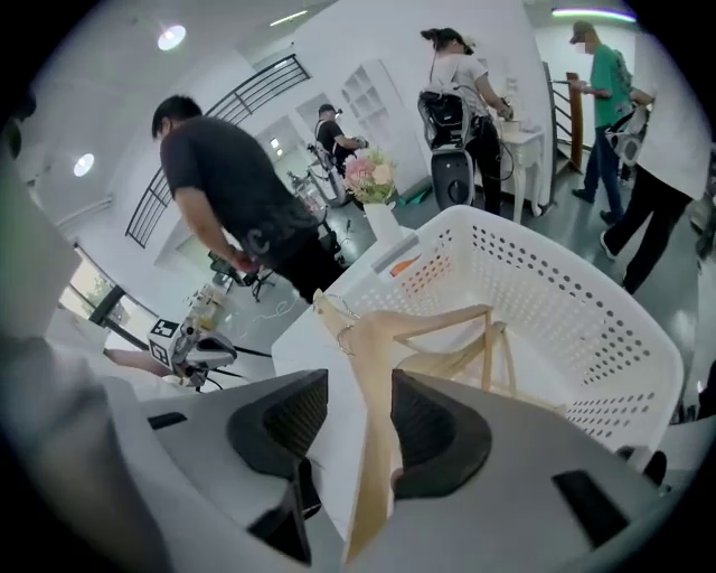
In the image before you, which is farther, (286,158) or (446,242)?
(286,158)

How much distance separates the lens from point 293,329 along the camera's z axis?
0.604m

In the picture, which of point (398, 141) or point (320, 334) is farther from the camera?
point (398, 141)

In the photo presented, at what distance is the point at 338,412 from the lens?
0.348m

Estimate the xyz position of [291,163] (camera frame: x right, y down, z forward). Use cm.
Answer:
(-168.7, -308.3, 347.7)

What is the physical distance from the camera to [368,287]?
251 mm

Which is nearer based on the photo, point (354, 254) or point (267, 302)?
point (354, 254)

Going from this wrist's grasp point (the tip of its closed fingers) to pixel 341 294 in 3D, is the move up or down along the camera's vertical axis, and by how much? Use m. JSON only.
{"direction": "up", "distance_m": 0.044}

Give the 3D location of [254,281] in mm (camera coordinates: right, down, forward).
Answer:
(-1796, -119, 2626)

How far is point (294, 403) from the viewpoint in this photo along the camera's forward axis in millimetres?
71

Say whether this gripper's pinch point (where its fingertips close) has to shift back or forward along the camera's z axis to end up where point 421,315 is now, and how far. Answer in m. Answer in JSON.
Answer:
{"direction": "forward", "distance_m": 0.223}

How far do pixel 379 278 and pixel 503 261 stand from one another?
0.188m

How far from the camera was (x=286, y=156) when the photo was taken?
3331 mm

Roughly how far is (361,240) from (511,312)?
2081 mm

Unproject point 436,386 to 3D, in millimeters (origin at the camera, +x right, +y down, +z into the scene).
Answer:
(40, 51, 76)

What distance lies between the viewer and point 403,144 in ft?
6.149

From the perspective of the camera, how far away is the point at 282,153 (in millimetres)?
3244

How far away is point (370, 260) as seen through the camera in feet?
1.975

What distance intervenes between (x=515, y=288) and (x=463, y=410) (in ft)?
0.834

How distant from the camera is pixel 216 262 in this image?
2.074 metres

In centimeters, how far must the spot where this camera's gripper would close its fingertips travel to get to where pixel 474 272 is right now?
30.3

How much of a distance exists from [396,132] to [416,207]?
1.085 meters

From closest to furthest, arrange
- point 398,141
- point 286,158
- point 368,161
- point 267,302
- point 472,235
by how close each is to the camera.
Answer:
point 472,235 → point 368,161 → point 398,141 → point 267,302 → point 286,158

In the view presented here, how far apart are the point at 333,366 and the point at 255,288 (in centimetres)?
308.2

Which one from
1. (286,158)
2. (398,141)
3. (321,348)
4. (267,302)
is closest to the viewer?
(321,348)

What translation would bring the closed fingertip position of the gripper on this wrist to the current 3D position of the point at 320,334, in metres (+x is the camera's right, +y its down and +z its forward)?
(-0.117, 0.092, 0.412)

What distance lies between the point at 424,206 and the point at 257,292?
3038mm
